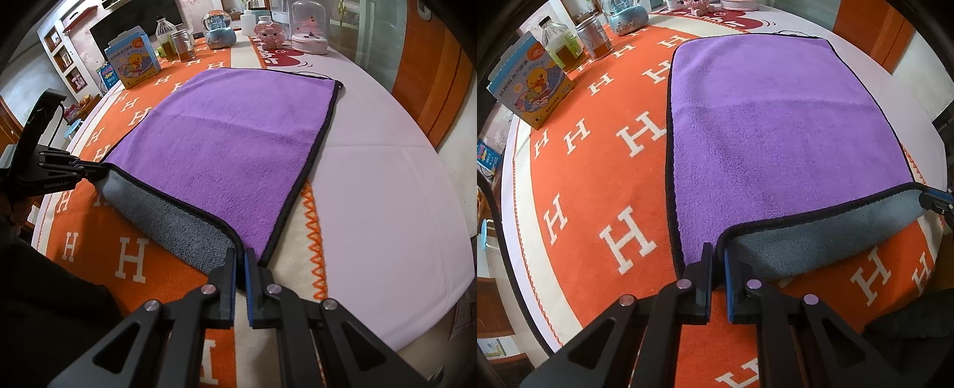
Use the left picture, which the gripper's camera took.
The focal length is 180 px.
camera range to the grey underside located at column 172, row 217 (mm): 150
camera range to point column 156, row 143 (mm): 223
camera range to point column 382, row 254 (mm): 121
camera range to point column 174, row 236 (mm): 145
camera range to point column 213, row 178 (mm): 177
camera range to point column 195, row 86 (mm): 282
